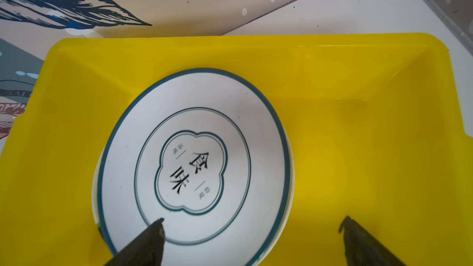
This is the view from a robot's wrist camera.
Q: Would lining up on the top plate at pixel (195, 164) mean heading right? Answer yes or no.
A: no
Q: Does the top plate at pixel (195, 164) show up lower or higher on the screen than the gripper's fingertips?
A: higher
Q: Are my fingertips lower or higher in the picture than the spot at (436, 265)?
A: higher
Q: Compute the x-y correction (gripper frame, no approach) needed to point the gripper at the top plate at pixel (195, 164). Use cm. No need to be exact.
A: left: 5 centimetres, down: 2 centimetres
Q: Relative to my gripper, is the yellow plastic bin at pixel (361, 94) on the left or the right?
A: right
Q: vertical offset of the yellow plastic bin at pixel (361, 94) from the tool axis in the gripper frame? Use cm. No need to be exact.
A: up: 2 centimetres
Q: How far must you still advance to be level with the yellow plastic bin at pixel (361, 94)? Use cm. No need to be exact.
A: 15 centimetres
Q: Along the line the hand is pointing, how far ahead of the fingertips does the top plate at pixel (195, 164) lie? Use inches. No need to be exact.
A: 3 inches
